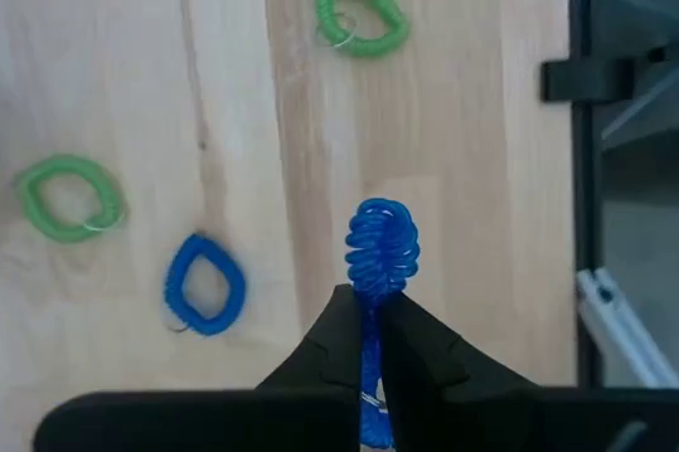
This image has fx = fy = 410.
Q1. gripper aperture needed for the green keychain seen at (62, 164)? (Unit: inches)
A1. 2.1 inches.

